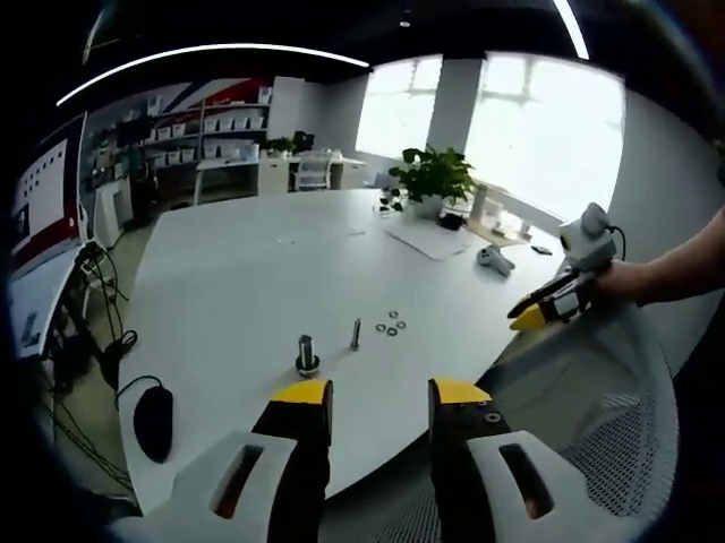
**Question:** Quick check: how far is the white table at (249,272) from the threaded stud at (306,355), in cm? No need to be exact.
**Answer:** Best guess: 33 cm.

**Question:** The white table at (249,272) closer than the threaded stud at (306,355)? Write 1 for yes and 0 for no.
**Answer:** 0

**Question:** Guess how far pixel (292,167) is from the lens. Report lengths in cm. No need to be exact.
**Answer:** About 343 cm from the camera.

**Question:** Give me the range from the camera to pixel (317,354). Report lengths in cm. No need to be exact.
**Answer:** 36 cm from the camera.

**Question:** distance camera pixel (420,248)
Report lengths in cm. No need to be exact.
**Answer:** I'd estimate 81 cm.

